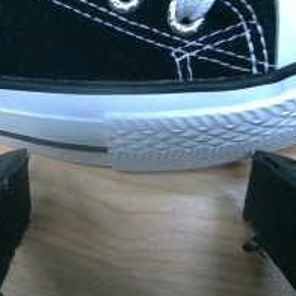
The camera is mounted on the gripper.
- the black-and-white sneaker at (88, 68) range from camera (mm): 89
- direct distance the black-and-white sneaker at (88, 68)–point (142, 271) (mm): 61
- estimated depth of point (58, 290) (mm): 92
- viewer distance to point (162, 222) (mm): 106
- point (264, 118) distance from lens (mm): 97
